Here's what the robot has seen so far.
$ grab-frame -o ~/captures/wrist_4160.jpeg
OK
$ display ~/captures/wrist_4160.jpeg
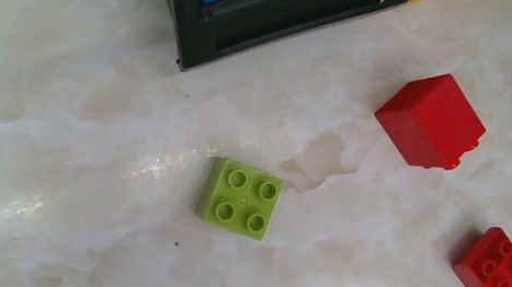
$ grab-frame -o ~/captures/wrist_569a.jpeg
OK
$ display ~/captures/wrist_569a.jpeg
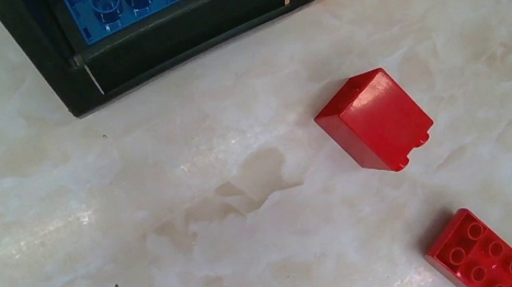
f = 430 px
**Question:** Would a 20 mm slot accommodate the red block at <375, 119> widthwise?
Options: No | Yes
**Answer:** No

